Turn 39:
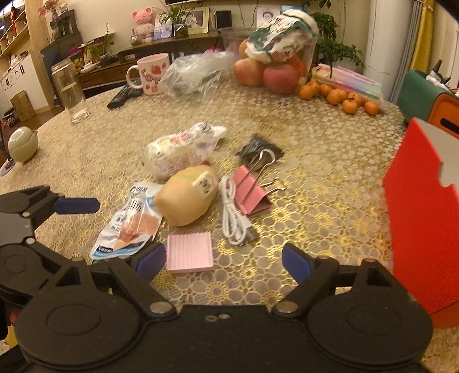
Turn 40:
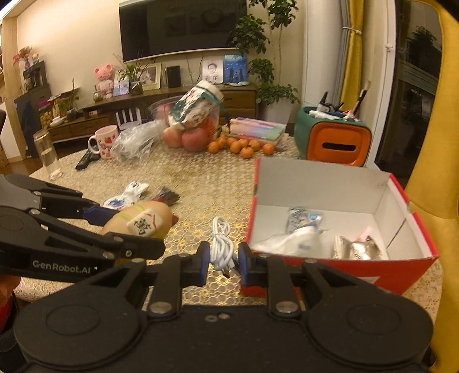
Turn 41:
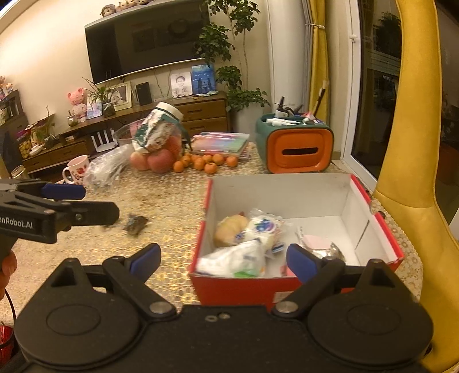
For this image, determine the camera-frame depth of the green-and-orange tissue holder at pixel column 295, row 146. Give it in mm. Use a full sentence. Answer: Looking through the camera, the green-and-orange tissue holder at pixel column 295, row 146 is about 491 mm away.
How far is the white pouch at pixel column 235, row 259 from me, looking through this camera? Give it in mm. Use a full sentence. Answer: As far as I can tell, the white pouch at pixel column 235, row 259 is 235 mm from the camera.
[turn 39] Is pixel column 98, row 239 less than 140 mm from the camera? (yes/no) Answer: no
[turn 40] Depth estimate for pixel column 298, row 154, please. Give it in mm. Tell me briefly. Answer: The camera depth at pixel column 298, row 154 is 605 mm.
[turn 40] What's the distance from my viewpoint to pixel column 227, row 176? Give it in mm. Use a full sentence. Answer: Looking through the camera, pixel column 227, row 176 is about 517 mm away.
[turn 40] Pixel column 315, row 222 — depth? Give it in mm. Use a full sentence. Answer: Along the camera's viewing axis, pixel column 315, row 222 is 364 mm out.
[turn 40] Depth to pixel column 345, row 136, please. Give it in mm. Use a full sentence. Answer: Seen from the camera, pixel column 345, row 136 lies at a depth of 452 mm.
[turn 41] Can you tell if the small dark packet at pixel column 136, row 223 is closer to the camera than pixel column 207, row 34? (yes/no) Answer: yes
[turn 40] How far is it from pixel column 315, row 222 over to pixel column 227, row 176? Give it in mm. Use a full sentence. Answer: Pixel column 315, row 222 and pixel column 227, row 176 sit about 240 mm from each other.
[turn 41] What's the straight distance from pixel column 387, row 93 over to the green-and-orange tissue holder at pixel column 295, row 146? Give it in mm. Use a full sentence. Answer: The 3D distance between pixel column 387, row 93 and the green-and-orange tissue holder at pixel column 295, row 146 comes to 1595 mm.
